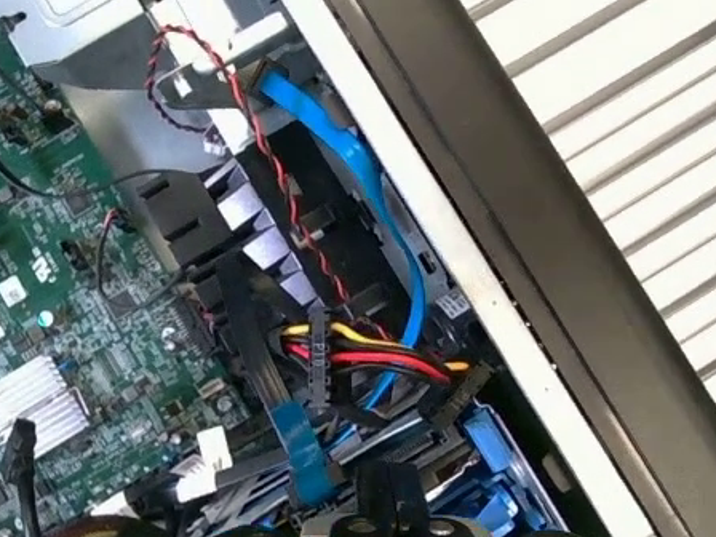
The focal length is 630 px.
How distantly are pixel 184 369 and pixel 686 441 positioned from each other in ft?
0.777

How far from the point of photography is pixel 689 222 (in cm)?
36.6

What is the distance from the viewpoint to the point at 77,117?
34.2 cm

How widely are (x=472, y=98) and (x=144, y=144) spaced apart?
0.223 metres

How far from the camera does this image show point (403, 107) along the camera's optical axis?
185 millimetres

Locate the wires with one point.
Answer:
(363, 346)

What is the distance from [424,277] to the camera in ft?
0.788

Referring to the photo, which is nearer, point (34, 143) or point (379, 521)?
point (379, 521)

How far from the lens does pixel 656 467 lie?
0.570 feet

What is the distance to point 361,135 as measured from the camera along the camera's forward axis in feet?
0.627

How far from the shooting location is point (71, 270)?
0.329 m

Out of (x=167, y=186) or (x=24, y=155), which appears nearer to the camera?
(x=167, y=186)

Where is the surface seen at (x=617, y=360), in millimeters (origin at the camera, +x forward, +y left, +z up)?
(177, -73, -26)

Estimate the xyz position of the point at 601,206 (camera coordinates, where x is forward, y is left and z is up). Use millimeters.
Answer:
(366, -139, 35)

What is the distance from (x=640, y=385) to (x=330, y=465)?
3.65 inches

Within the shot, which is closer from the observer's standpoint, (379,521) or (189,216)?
(379,521)

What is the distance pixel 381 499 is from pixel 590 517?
0.293ft

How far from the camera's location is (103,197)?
33.4cm
